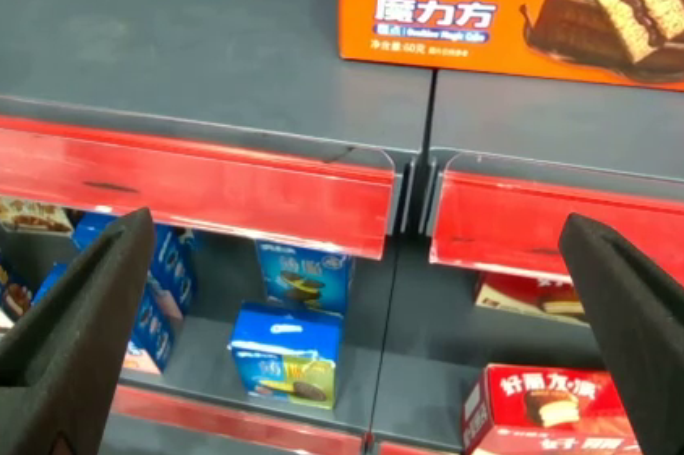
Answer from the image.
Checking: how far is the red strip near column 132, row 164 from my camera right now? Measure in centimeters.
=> approx. 23.9 cm
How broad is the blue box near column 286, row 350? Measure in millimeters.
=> approx. 98 mm
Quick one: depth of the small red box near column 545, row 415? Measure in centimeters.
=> approx. 45.1 cm
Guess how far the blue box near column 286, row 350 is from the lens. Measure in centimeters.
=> approx. 47.6 cm
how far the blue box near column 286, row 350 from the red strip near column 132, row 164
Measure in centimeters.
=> approx. 27.7 cm
